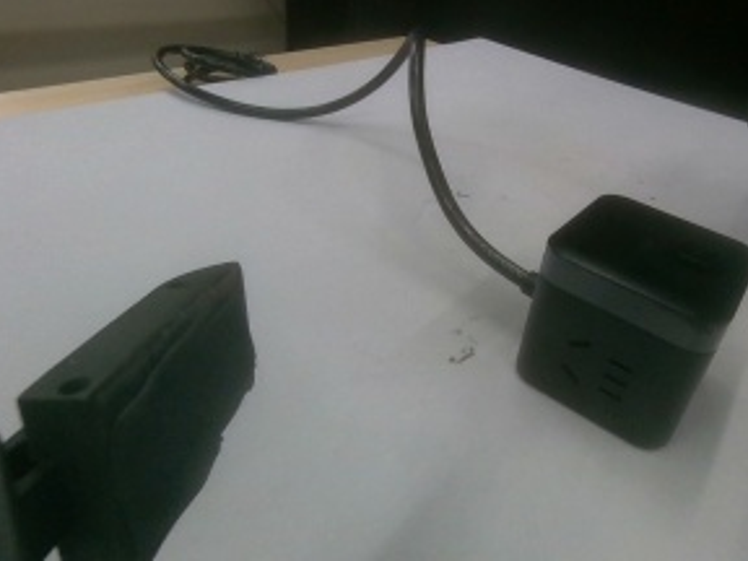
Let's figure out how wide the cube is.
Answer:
5.5 cm, roughly.
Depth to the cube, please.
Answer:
Around 16.8 cm.
